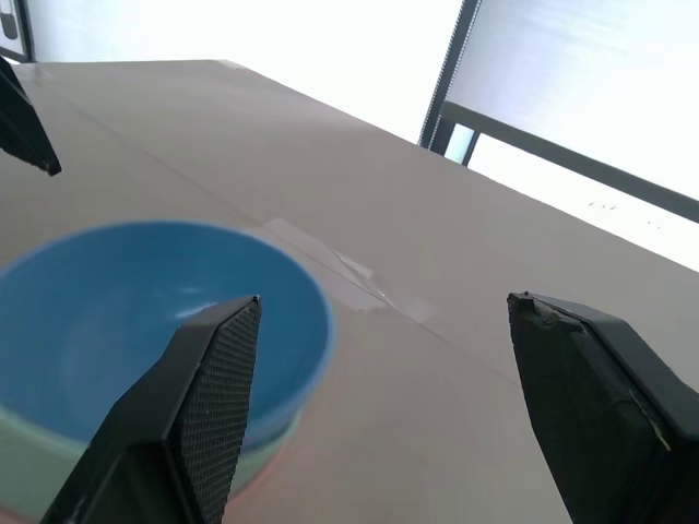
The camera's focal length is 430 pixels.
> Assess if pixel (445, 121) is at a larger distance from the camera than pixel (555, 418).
Yes
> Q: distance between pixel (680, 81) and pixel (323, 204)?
59.5 cm
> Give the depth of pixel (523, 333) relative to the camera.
9.3 cm
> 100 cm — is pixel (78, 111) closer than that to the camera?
Yes
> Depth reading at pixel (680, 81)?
64.4 cm
